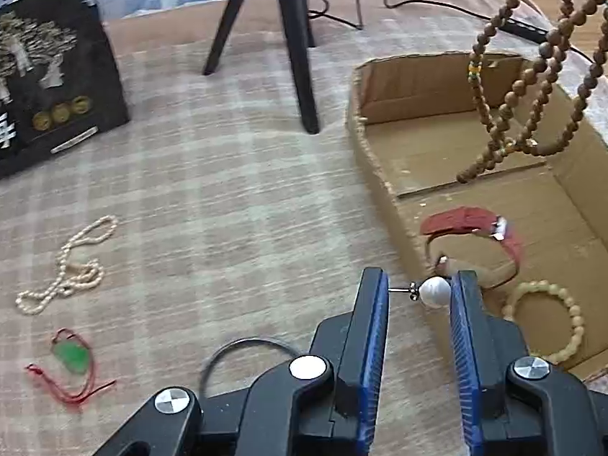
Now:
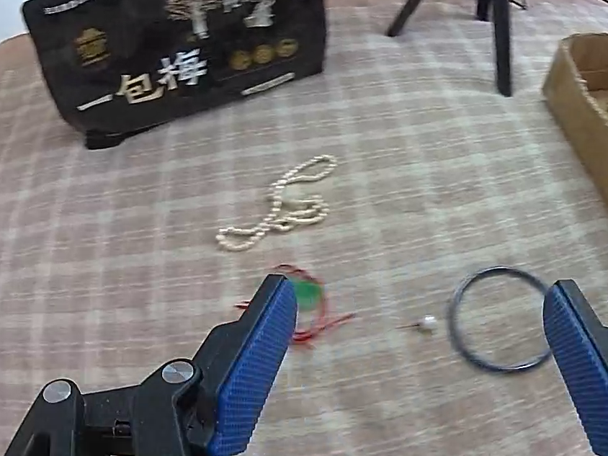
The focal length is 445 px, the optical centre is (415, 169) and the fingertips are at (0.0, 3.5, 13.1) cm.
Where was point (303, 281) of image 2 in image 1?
[78, 346]
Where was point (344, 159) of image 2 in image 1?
[125, 219]
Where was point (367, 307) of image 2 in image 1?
[128, 374]
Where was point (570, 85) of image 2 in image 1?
[352, 123]
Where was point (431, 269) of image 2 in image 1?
[189, 337]
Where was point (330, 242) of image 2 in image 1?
[103, 307]
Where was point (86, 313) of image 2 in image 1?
out of view
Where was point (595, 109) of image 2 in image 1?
[367, 153]
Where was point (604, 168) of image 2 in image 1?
[388, 220]
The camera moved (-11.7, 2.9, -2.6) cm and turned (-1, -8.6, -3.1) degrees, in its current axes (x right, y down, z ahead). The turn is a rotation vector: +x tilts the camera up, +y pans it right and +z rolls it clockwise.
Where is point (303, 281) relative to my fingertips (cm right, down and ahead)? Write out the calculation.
In image 1: (78, 346)
Lens distortion: too large to triangulate
Depth by eye ≈ 26.2 cm
Right of the camera ≈ -6.9 cm
Down from the camera ≈ 6.9 cm
Offset = (right, down, depth) − fingertips = (-6.9, 6.9, 26.2) − (0.0, 3.5, 13.1) = (-6.9, 3.4, 13.1) cm
Between the fingers? no
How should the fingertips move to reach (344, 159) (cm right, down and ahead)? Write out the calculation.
In image 1: (125, 219)
Lens distortion: too large to triangulate
Depth by eye ≈ 33.0 cm
Right of the camera = (x − centre x) × depth ÷ focal length = (344 − 415) × 33.0 ÷ 445 = -5.3 cm
Down from the camera = (y − centre y) × depth ÷ focal length = (159 − 169) × 33.0 ÷ 445 = -0.7 cm
Offset = (right, down, depth) − fingertips = (-5.3, -0.7, 33.0) − (0.0, 3.5, 13.1) = (-5.3, -4.2, 19.9) cm
Between the fingers? no
